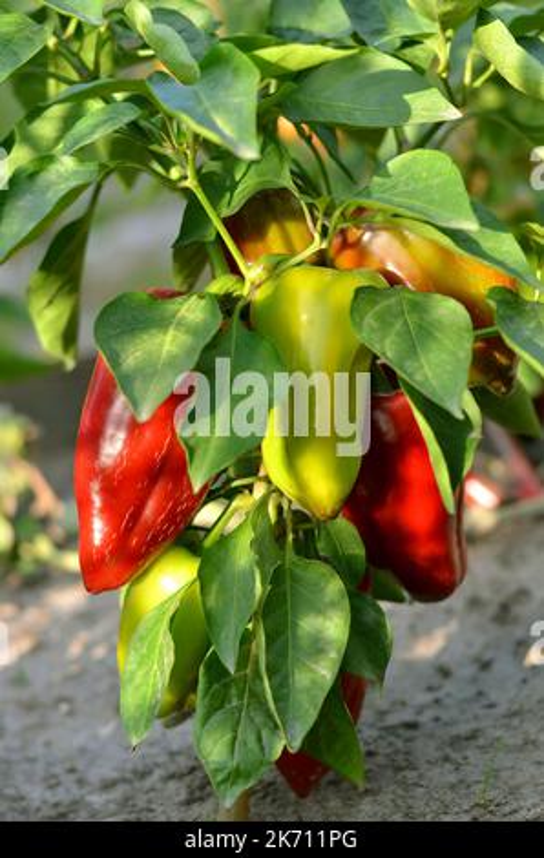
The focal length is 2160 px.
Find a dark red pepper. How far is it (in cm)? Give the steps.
Location: (126, 484)
Opposite edges: (123, 583), (159, 291)
Size in pixels = √((159 - 123)² + (583 - 291)²) = 294 px
Real size ≈ 11.3 cm
Depth = focal length · real size / size in pixels = 2160 · 11.3 / 294 = 83.0 cm
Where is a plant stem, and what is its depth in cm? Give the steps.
Location: (210, 209)
Opposite edges: (190, 136), (247, 280)
Size in pixels = √((247 - 190)² + (280 - 136)²) = 155 px
Real size ≈ 5.7 cm
Depth = focal length · real size / size in pixels = 2160 · 5.7 / 155 = 79.4 cm
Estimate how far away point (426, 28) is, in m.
0.845
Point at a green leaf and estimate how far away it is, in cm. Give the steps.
Location: (303, 641)
Opposite edges: (296, 749), (309, 561)
Size in pixels = √((309 - 296)² + (749 - 561)²) = 188 px
Real size ≈ 7.0 cm
Depth = focal length · real size / size in pixels = 2160 · 7.0 / 188 = 80.4 cm
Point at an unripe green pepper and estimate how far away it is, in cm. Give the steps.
Location: (311, 351)
Opposite edges: (311, 267), (318, 517)
Size in pixels = √((318 - 311)² + (517 - 267)²) = 250 px
Real size ≈ 9.2 cm
Depth = focal length · real size / size in pixels = 2160 · 9.2 / 250 = 79.5 cm
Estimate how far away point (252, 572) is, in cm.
78.9
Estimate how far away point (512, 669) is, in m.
1.104
